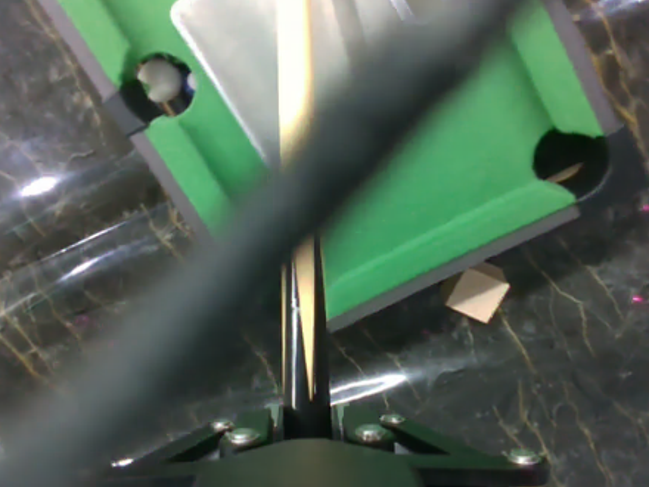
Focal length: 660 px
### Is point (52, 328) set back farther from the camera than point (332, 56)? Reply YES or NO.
YES

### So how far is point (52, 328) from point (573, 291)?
about 37.0 cm

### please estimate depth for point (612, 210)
about 43.5 cm

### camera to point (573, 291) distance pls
about 45.4 cm

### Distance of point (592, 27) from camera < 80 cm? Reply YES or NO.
YES

